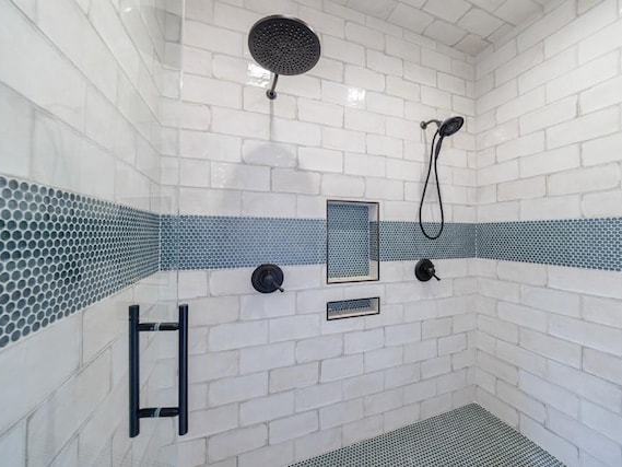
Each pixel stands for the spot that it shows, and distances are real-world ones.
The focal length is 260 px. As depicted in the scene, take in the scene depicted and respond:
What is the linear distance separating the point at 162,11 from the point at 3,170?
107cm

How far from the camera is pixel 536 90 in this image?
4.86 ft

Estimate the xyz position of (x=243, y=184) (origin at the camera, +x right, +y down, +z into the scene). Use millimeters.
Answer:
(-332, -245, 1315)

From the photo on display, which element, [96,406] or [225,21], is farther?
[225,21]

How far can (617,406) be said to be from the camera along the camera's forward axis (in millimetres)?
1133

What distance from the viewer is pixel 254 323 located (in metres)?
1.33

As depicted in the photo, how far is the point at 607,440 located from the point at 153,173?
236cm

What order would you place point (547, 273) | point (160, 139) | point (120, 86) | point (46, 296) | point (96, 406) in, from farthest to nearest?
point (547, 273) > point (160, 139) > point (120, 86) > point (96, 406) > point (46, 296)

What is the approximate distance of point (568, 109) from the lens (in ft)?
4.36

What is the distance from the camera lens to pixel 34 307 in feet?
1.52

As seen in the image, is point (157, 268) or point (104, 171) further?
point (157, 268)

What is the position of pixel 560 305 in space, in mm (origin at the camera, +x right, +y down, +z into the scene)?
(1363, 394, 1353)

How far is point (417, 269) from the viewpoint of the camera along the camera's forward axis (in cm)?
164

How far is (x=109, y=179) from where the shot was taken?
726 mm

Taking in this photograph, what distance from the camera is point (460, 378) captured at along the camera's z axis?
69.6 inches

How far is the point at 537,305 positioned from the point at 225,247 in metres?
1.78

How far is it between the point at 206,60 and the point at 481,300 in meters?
2.21

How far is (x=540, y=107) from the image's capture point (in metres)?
1.46

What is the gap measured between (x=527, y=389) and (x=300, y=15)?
99.1 inches

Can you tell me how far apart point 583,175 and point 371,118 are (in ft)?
3.74

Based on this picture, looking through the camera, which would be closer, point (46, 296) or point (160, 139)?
point (46, 296)

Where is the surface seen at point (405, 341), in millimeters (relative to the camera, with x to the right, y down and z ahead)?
(598, 682, 1615)

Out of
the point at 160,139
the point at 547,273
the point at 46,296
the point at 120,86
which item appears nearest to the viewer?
the point at 46,296
